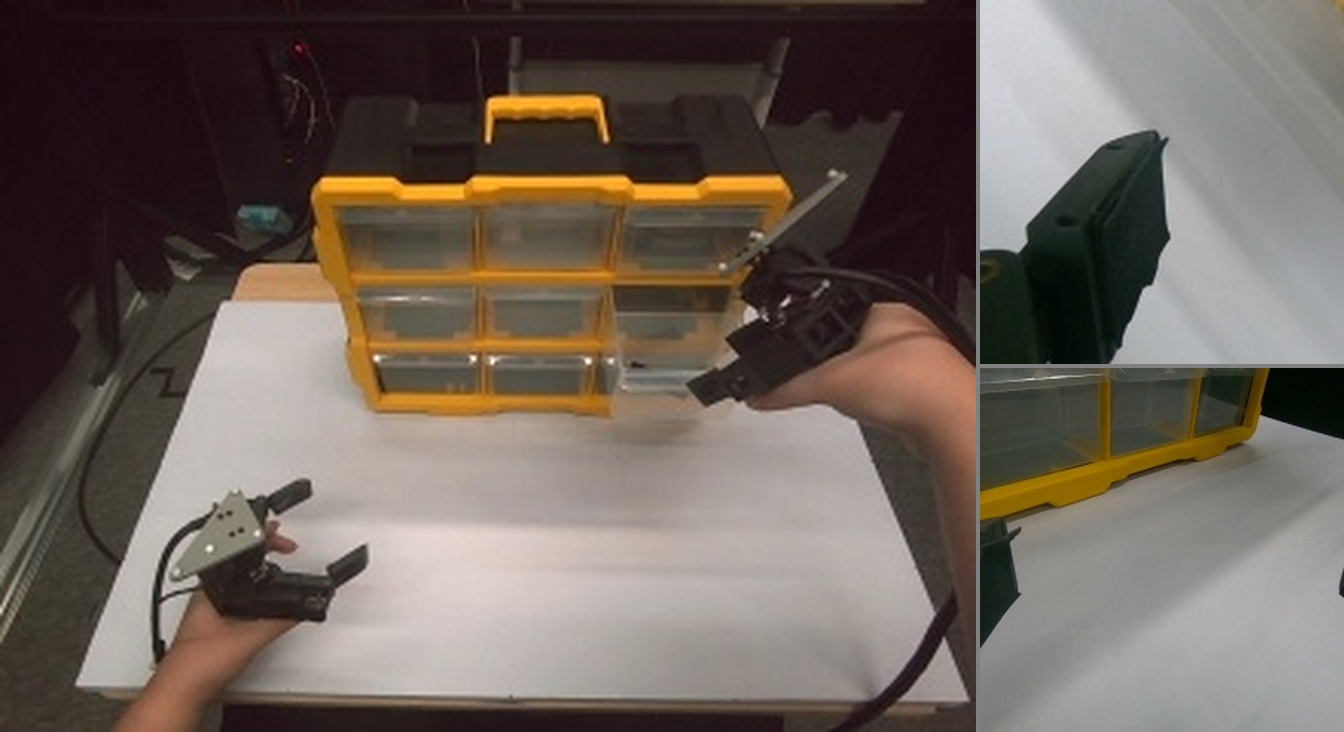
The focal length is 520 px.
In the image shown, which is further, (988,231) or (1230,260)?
(988,231)

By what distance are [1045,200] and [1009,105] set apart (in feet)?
0.215

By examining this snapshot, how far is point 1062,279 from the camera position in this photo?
77 mm

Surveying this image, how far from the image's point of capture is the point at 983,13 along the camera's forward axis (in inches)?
14.24

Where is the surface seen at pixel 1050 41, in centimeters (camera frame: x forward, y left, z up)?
(35.0, 6.9, 9.0)

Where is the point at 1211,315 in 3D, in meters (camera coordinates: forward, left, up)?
(0.311, -0.031, -0.079)

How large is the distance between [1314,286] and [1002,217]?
0.194 meters

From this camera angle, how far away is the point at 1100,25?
344 mm

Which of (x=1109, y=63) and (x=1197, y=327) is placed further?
(x=1109, y=63)

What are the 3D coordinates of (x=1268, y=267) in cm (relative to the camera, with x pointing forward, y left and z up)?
(30.6, -6.4, -5.1)

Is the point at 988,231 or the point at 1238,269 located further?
the point at 988,231

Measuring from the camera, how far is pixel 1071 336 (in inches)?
3.13

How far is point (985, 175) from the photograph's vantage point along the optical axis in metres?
0.350

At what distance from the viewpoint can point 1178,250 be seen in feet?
1.047

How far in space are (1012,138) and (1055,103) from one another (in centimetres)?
3.4

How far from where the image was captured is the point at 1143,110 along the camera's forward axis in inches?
13.10

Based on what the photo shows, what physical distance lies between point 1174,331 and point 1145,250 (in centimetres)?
23.4

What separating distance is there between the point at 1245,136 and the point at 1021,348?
0.880 feet

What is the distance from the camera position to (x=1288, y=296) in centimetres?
30.2

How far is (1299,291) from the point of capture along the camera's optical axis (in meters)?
0.300
